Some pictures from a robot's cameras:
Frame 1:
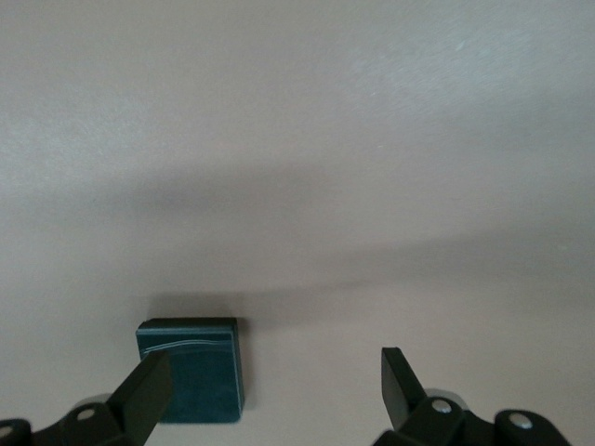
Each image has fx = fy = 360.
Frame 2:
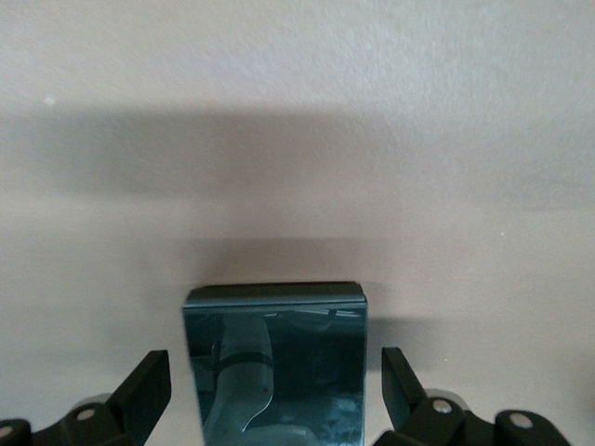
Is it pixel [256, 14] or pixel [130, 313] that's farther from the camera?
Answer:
Pixel [130, 313].
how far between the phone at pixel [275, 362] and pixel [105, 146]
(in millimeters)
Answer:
About 104mm.
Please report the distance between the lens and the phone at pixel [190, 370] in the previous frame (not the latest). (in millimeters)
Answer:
About 258mm.
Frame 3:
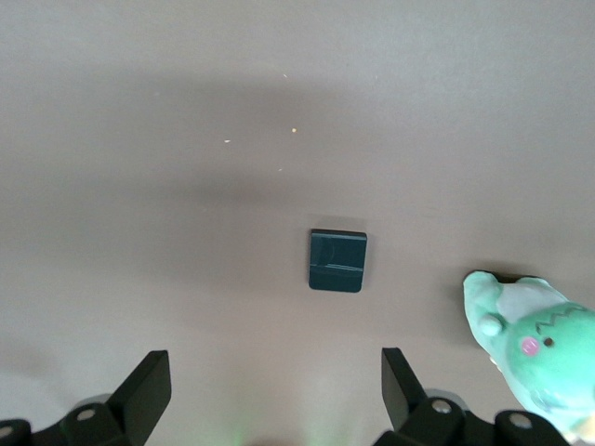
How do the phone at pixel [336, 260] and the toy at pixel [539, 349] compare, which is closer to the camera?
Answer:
The toy.
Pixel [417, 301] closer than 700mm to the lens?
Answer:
Yes.
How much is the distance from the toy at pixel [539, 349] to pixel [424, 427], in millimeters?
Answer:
About 301mm.
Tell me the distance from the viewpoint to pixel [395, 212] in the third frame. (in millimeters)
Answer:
About 446mm.
